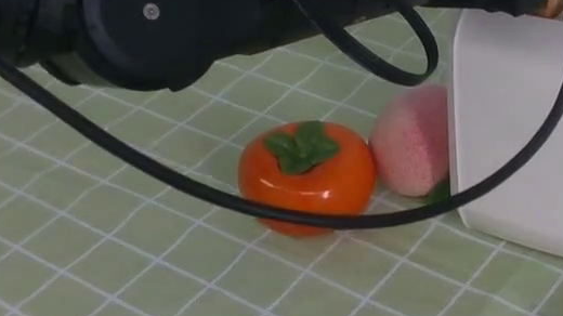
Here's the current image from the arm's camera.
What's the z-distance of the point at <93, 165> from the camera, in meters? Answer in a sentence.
I'd say 0.786 m.
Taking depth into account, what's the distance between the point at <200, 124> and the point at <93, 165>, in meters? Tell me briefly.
0.087 m or so.
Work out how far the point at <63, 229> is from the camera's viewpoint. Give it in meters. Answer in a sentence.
I'd estimate 0.728 m.
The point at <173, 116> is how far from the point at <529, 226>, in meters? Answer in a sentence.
It comes to 0.347 m.
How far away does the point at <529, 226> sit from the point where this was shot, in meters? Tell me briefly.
Approximately 0.568 m.
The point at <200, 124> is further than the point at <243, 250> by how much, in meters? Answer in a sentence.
The point at <200, 124> is farther by 0.126 m.
